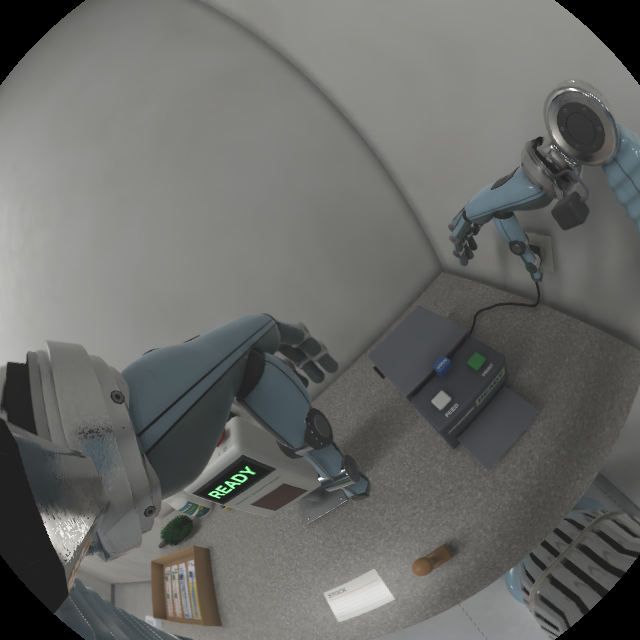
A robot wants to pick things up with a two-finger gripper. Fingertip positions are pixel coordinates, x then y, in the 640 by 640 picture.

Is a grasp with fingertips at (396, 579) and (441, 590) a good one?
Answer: No

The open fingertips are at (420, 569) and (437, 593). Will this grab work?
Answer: No

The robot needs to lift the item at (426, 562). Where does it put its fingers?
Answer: [[418, 551], [435, 576]]

